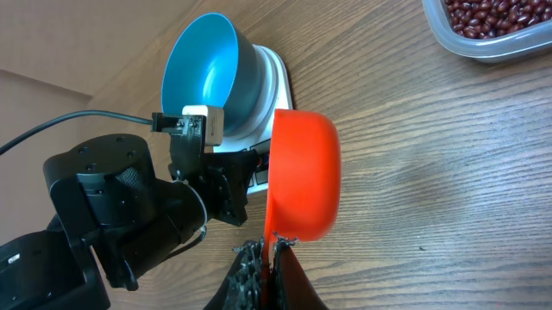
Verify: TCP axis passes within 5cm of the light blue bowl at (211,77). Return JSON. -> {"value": false}
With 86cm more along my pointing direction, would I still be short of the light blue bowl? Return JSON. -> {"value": false}
